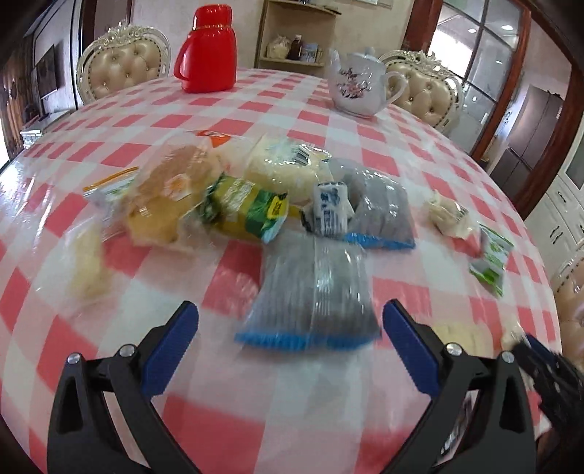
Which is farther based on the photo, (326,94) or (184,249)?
(326,94)

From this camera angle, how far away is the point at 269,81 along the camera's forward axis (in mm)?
537

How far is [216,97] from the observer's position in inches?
15.20

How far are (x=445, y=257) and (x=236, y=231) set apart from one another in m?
0.199

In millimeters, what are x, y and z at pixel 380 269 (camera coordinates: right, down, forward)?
(71, 23, 168)

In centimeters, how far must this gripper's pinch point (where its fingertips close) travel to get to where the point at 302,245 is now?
3.2

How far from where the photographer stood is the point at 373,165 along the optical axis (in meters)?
0.281

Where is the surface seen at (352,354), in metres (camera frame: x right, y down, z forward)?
(0.037, 0.070, 0.122)

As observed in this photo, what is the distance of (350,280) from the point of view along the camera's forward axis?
0.382ft

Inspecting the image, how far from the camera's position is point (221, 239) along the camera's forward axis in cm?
16.2

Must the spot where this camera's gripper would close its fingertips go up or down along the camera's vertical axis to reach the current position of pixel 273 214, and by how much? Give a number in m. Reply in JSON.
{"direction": "up", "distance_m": 0.051}

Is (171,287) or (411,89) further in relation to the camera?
(411,89)

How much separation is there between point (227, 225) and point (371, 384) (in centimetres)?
13.4

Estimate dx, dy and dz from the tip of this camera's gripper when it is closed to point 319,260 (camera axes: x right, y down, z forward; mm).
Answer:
(16, -23, -7)

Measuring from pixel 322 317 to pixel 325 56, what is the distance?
1.409 metres

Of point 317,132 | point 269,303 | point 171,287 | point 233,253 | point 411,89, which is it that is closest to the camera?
point 269,303

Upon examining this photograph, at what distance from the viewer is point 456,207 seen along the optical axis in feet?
0.652

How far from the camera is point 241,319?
0.127 metres

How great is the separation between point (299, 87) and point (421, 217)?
52.0 centimetres

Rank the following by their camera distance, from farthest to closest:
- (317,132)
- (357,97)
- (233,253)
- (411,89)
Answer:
(411,89) > (357,97) > (317,132) > (233,253)

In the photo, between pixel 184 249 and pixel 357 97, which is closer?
pixel 184 249

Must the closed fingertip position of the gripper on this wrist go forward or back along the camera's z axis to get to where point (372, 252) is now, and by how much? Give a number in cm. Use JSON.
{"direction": "forward", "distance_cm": 4.7}

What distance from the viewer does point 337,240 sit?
0.141m

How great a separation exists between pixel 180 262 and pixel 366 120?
1.504ft

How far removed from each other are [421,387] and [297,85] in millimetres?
697

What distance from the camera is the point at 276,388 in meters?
0.104

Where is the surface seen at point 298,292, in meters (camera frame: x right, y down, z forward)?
(0.004, 0.026, 0.110)
